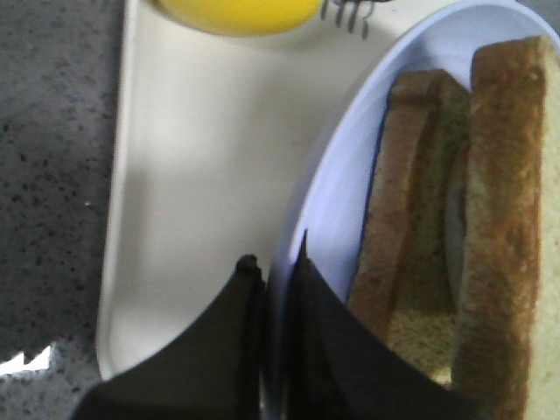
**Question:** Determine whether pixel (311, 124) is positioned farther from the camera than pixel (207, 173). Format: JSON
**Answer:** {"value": true}

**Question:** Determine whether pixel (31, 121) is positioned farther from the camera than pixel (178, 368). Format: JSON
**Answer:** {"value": true}

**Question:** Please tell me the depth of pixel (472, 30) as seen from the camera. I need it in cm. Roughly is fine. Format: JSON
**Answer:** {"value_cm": 16}

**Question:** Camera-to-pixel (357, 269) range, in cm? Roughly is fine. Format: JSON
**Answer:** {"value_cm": 15}

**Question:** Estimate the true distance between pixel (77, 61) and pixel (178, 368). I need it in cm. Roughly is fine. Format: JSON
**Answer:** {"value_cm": 14}

